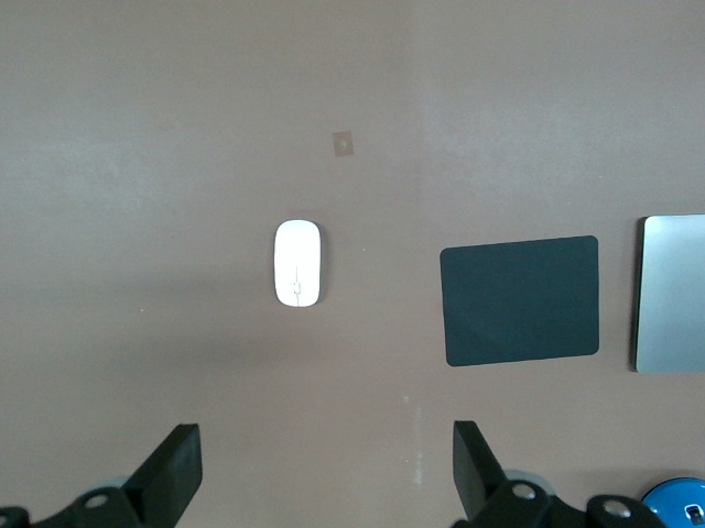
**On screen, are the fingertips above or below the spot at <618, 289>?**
In the photo, the fingertips are below the spot at <618, 289>.

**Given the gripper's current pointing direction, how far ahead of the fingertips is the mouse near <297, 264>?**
15 inches in the pointing direction.

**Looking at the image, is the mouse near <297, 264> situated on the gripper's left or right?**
The mouse near <297, 264>? left.

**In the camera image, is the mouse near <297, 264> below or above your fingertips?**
The mouse near <297, 264> appears above the fingertips in the camera image.

